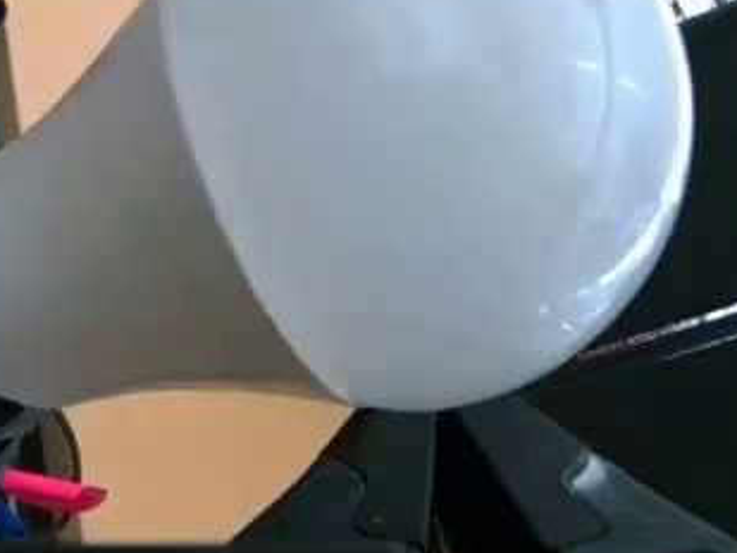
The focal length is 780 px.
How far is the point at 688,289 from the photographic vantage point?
3.778 feet

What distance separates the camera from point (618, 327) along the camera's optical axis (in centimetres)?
117.6

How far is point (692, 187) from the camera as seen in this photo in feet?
3.895

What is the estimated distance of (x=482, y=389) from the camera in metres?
0.087

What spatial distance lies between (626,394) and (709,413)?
11.4 centimetres

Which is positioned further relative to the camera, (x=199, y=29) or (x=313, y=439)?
(x=313, y=439)

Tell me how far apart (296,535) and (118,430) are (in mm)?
602

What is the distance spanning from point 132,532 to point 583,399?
76.7 cm

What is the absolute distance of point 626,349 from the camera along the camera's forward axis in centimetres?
116.6

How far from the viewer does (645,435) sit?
3.702 feet

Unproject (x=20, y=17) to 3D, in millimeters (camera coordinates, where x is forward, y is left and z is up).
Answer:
(678, 313, 233)

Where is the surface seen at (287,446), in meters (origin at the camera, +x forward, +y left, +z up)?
(0.877, 0.092, -0.191)

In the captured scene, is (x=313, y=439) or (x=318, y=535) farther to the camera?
(x=313, y=439)

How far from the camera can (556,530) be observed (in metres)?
0.061

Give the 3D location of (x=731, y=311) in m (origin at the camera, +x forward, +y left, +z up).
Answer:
(1.124, -0.522, -0.049)

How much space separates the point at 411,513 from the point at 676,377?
1162mm

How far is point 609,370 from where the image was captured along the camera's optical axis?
3.832 feet

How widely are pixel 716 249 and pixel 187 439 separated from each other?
83.5 centimetres

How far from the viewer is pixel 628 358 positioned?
1161 millimetres
